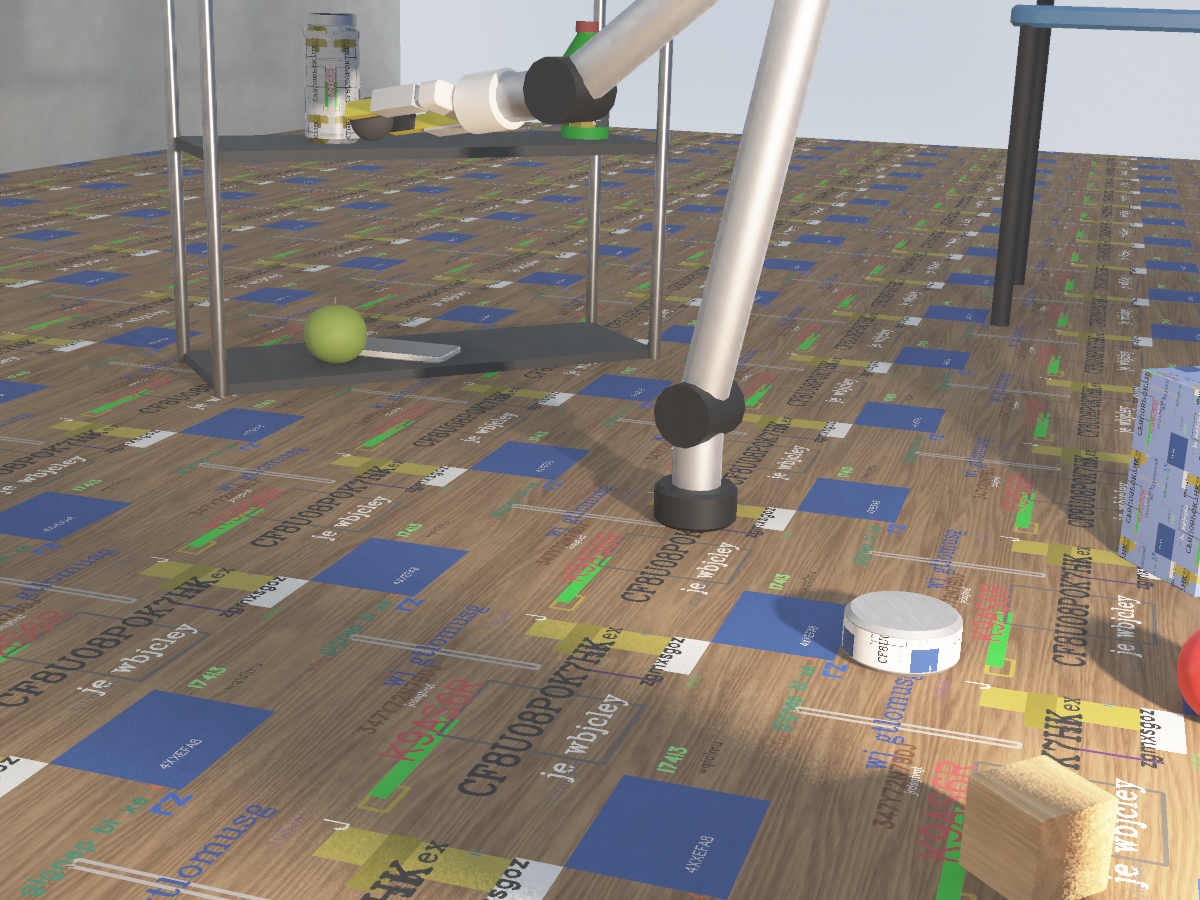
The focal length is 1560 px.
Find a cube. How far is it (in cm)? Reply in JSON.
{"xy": [1038, 831], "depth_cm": 80.8}
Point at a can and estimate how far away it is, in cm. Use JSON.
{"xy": [902, 633], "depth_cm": 109.7}
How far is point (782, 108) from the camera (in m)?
1.268
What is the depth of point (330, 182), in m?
3.774
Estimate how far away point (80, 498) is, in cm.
143.3
